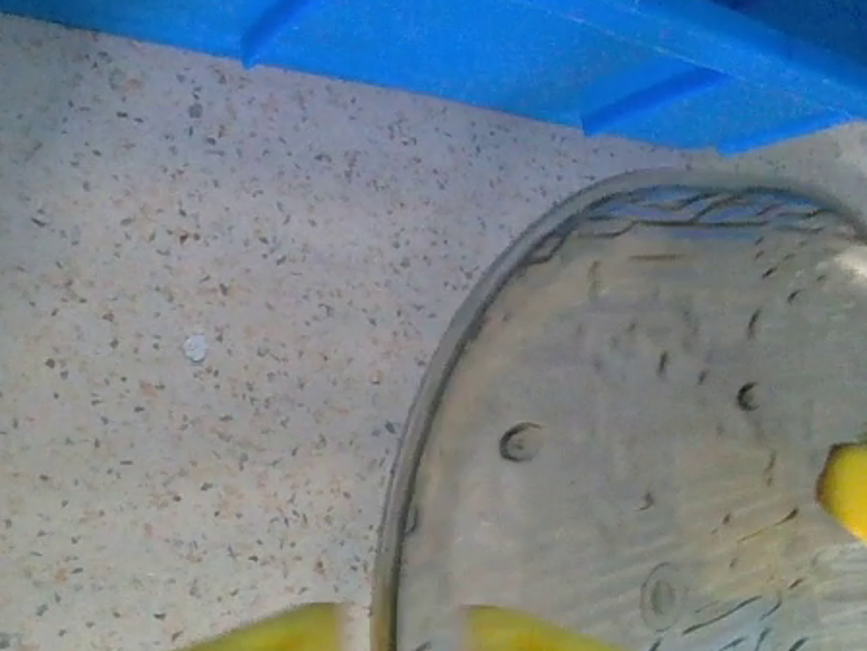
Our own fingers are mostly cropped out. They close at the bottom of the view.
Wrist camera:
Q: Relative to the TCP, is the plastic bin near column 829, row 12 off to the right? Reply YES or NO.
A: YES.
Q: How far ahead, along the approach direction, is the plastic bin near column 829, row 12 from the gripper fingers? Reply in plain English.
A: Counting only the direction the gripper points, the plastic bin near column 829, row 12 is ahead of the jaw tips by 28.3 cm.
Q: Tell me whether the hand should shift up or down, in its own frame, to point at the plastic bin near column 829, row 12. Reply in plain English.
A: In gripper coordinates, the vertical direction toward the plastic bin near column 829, row 12 is up.
